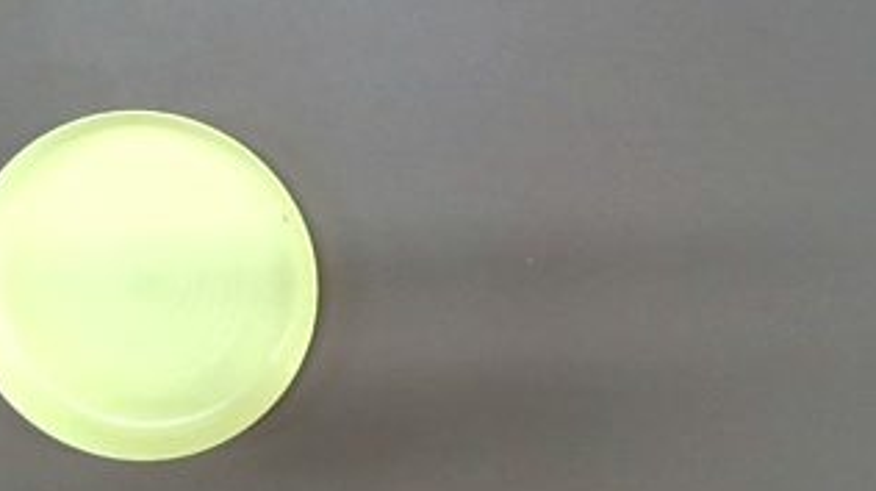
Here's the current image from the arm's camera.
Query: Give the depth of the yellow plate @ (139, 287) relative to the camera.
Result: That's 22.4 in.
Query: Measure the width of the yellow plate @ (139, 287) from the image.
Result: Around 7.3 in across.
